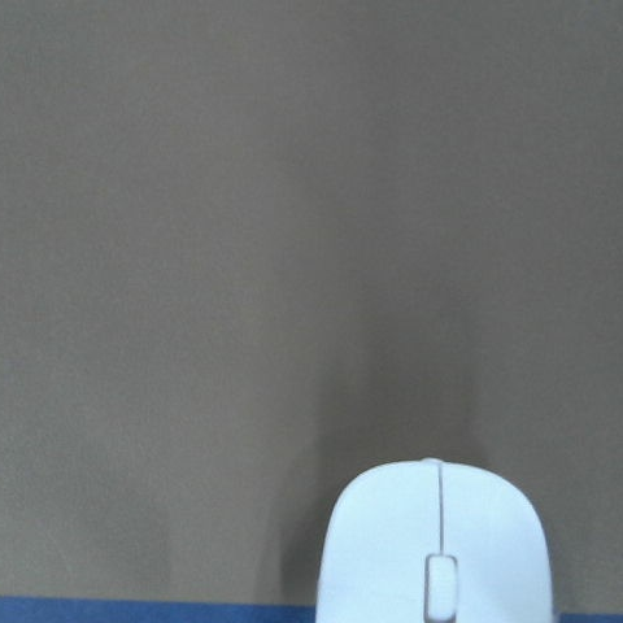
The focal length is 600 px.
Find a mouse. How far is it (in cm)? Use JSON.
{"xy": [436, 541], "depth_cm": 12.3}
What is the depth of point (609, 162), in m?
0.167
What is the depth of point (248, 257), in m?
0.162
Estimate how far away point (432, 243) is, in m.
0.166
